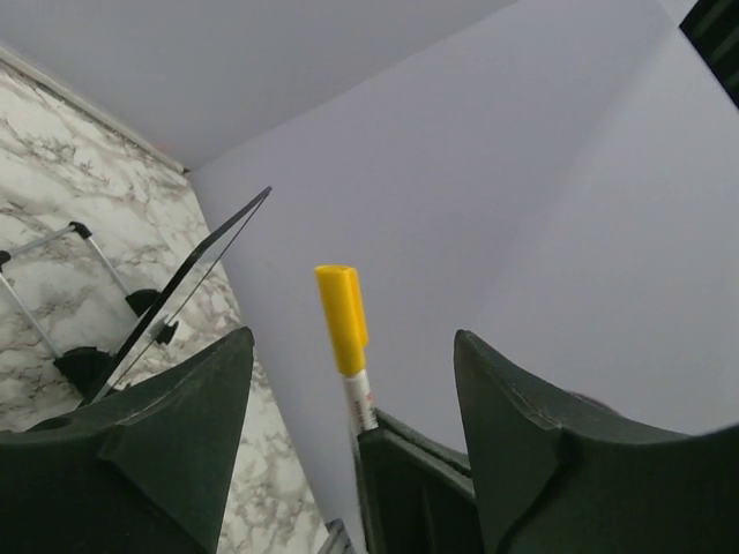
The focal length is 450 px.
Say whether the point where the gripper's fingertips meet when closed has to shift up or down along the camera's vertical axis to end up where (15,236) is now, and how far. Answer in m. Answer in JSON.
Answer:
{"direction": "up", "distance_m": 0.062}

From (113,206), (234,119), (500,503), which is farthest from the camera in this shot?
(234,119)

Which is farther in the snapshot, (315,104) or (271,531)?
(315,104)

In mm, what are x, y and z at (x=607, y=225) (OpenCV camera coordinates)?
(401, -97, 769)

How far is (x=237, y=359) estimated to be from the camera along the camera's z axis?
0.129 metres

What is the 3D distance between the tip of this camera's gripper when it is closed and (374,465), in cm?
5.9

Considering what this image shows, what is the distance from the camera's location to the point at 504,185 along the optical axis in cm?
81.3

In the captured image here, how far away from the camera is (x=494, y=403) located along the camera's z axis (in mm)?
101

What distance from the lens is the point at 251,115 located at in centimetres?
84.9

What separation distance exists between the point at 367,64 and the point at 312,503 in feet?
2.611

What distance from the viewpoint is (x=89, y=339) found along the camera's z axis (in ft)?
1.475

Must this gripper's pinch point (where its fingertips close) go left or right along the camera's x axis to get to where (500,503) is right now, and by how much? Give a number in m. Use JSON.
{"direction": "right", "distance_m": 0.034}

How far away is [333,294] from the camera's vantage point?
153mm

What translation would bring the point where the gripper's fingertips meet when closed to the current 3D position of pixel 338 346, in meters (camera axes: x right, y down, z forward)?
(-0.005, 0.004, 0.011)

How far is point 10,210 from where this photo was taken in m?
0.427

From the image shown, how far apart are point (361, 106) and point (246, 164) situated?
0.854 ft

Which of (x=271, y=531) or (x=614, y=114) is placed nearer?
(x=271, y=531)

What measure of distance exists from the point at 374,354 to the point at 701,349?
53.6cm

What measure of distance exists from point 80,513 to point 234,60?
0.773 meters

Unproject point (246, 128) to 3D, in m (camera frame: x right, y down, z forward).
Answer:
(-0.248, -0.301, 0.882)

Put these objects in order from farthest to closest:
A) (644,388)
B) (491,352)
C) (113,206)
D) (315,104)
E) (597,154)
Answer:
(315,104), (597,154), (644,388), (113,206), (491,352)

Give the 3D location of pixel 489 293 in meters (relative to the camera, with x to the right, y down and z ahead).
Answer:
(0.204, 0.020, 0.798)

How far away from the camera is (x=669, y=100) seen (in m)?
0.772

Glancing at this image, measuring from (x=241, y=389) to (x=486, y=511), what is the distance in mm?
76

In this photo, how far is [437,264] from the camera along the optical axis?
2.699ft

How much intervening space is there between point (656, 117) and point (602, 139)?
0.095 meters

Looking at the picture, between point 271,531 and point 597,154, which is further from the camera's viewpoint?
point 597,154
